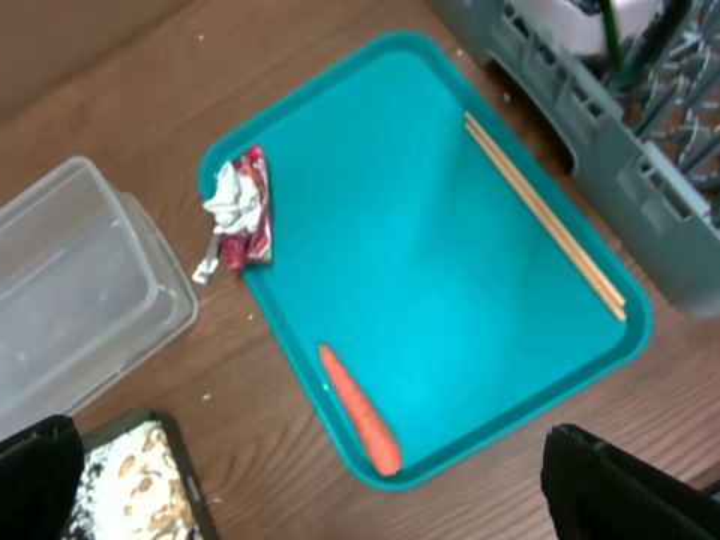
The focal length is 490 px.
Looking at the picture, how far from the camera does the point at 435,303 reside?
47.7 centimetres

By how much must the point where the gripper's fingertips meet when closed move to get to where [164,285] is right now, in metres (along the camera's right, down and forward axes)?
(-0.171, -0.019, 0.342)

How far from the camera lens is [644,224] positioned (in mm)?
429

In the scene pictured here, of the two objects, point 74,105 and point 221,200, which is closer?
point 221,200

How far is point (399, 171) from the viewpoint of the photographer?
0.517 meters

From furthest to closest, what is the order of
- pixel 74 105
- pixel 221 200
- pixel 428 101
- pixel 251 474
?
pixel 74 105
pixel 428 101
pixel 221 200
pixel 251 474

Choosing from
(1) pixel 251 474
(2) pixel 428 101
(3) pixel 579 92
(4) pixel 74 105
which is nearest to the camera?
(3) pixel 579 92

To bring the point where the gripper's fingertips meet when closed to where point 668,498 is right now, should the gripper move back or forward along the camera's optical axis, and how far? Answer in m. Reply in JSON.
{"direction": "back", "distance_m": 0.025}

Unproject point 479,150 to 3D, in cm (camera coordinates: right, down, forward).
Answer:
(12.0, -12.2, 51.0)

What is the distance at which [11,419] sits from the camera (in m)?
0.430

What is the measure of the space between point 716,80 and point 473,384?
0.345m

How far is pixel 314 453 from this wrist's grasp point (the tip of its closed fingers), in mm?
392

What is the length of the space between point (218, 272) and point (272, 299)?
7.2 centimetres

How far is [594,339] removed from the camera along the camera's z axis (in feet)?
1.477

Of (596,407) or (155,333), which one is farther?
(155,333)

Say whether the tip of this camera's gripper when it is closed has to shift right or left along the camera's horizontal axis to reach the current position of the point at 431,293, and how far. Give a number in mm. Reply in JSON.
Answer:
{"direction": "right", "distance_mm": 78}

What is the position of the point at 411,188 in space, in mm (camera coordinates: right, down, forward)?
(52, -84, 510)

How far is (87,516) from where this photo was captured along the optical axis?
46.4 centimetres

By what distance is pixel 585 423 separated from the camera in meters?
0.437

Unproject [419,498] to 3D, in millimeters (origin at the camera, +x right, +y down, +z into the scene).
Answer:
(52, 203, 438)

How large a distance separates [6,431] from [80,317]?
134 mm

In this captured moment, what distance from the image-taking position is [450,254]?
0.488 m

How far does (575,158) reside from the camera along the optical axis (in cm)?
46.7

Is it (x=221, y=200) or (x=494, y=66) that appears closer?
(x=221, y=200)

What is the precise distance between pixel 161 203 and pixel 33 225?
0.136 metres

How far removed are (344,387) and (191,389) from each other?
16.5cm

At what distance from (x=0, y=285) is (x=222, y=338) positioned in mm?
284
